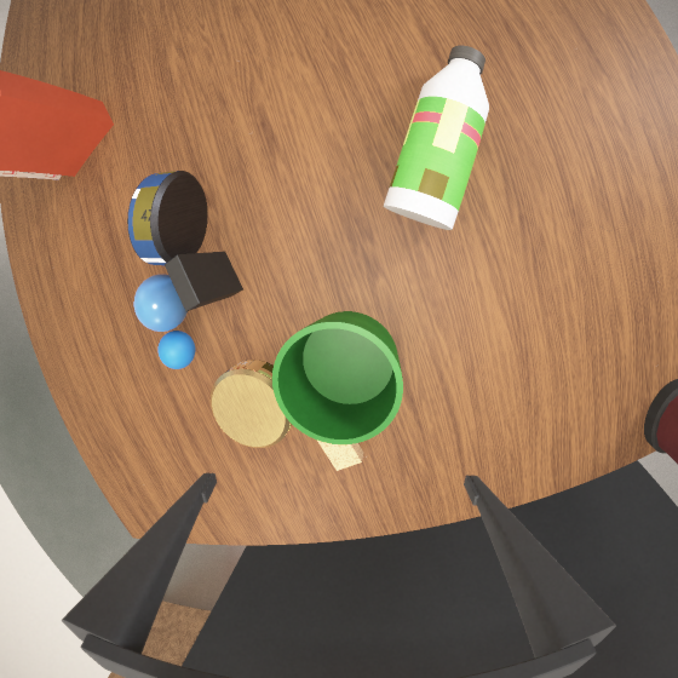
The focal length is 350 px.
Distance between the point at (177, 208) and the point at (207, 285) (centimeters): 7
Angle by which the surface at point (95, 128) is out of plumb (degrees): 0
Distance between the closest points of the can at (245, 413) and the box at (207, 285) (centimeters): 6
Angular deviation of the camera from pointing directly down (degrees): 18
